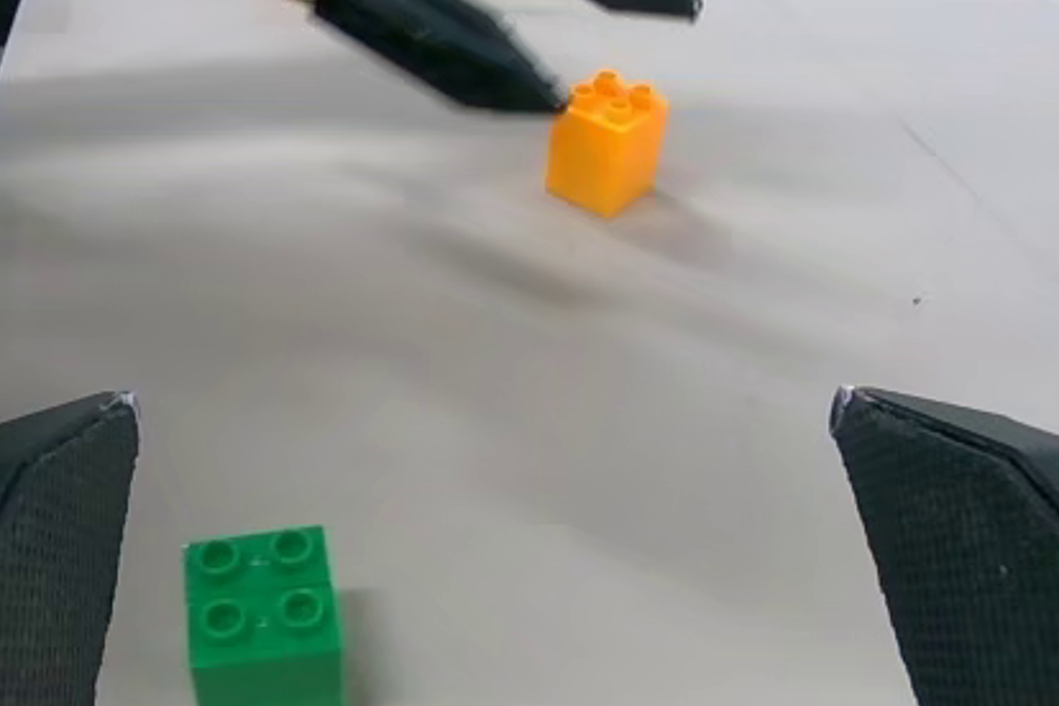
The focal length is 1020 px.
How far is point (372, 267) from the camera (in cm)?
33.9
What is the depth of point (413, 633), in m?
0.235
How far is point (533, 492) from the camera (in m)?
0.264
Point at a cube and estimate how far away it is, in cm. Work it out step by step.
Pixel: (607, 141)
Edges: (589, 214), (619, 76)
Span in the image = √((619 − 589)² + (214 − 76)²) = 141 px
Actual span ≈ 4.8 cm
Distance = focal length × actual span ÷ span in the image = 1020 × 4.8 ÷ 141 = 34.7 cm
